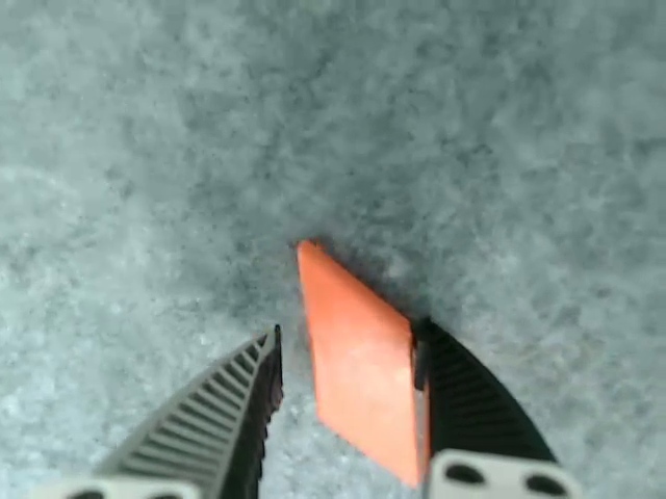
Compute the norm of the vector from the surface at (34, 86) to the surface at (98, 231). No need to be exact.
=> Best guess: 3 cm.
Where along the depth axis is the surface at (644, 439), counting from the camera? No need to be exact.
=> Somewhere near 13 cm.
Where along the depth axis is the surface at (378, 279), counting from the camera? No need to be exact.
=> Around 11 cm.
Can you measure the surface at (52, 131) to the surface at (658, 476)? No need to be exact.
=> Just about 18 cm.
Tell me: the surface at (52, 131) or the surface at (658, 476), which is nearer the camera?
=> the surface at (52, 131)
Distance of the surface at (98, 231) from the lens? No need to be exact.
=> It's 11 cm away.
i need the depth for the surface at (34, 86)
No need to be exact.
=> It's roughly 10 cm from the lens.
